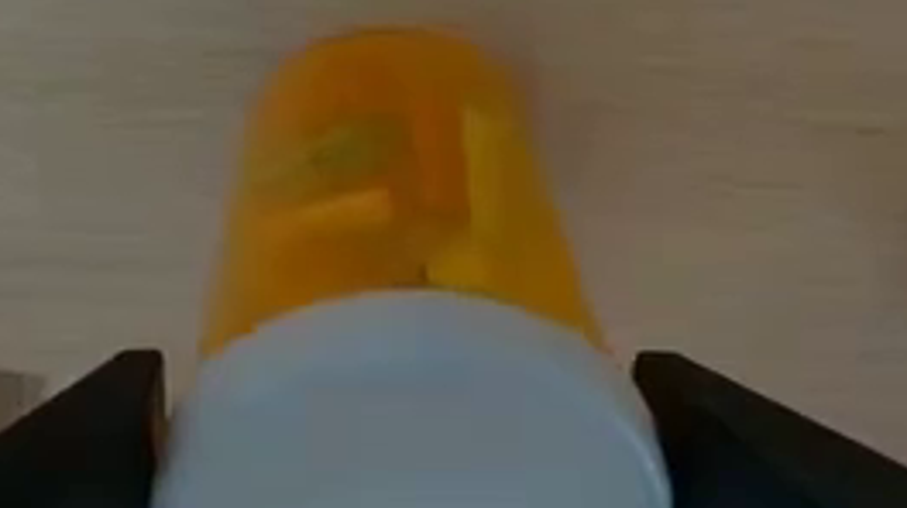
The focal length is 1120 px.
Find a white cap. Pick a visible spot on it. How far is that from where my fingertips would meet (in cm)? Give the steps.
Where the fingertips would meet: pixel (416, 413), depth ≈ 11.0 cm
White cap: pixel (417, 495), depth ≈ 9.1 cm
Forward = object depth - fingertip depth = 9.1 - 11.0 = -1.9 cm
Right of the fingertips ≈ -0.2 cm
Down from the fingertips ≈ 0.4 cm
Straight-line distance = sqrt(forward^2 + right^2 + down^2) = sqrt((-1.9)^2 + (-0.2)^2 + 0.4^2) = 2.0 cm
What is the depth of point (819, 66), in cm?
13.8
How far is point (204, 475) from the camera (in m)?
0.093
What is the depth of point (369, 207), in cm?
10.7
